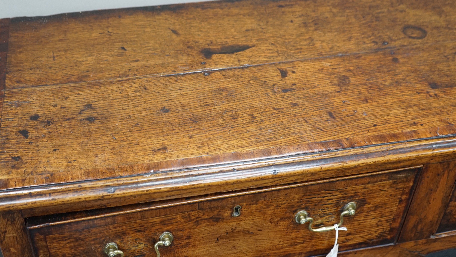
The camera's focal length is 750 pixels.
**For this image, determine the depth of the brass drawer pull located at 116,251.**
113.9 cm

